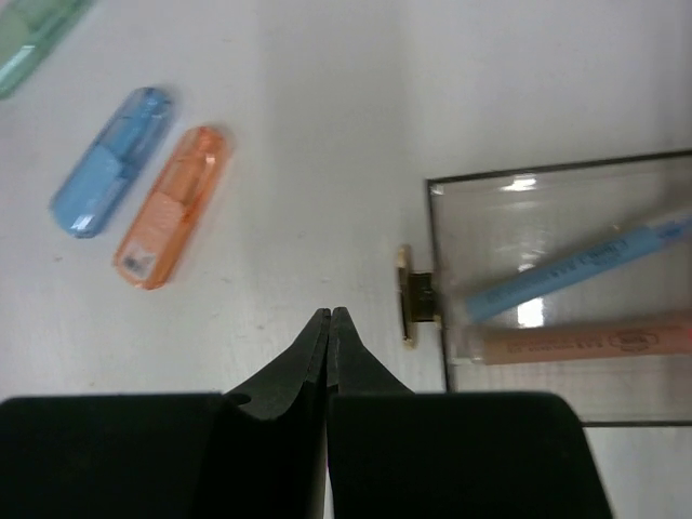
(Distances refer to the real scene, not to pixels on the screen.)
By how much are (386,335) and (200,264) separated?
99 millimetres

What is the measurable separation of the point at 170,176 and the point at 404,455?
19.9 cm

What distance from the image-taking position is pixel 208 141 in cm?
20.0

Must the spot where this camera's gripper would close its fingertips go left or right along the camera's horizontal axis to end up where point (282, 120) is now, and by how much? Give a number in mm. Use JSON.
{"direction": "left", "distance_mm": 25}

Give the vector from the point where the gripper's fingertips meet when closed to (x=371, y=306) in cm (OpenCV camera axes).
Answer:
(1.6, 0.1, 5.1)

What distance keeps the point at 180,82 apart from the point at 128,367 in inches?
5.94

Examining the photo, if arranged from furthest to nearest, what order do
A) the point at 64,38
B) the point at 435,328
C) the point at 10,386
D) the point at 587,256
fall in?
the point at 10,386
the point at 64,38
the point at 435,328
the point at 587,256

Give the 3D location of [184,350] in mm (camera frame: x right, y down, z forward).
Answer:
(-85, 46, 222)

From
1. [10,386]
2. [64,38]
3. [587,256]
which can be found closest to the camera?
[587,256]

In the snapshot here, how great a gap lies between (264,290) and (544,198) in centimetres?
13.4

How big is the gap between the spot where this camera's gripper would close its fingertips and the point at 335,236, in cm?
6.0

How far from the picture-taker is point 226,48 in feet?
0.661

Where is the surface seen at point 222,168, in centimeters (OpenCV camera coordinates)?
(-6.1, -4.6, 20.6)

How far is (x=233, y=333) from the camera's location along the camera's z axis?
0.707 feet

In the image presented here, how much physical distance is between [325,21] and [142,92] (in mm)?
95

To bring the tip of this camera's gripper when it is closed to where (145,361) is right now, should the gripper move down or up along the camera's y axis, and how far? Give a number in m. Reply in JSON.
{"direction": "down", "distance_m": 0.034}

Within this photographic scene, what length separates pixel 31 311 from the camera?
23.8cm

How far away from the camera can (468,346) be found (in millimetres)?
194

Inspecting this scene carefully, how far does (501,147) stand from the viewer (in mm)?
183

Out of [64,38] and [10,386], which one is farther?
[10,386]

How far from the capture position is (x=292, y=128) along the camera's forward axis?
19.9 cm

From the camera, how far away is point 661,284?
6.92 inches

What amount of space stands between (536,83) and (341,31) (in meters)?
0.088

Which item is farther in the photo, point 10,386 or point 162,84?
point 10,386

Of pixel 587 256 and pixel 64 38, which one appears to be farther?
pixel 64 38

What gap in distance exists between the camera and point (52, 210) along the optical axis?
212 mm

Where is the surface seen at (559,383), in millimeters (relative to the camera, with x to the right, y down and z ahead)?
(94, 53, 188)
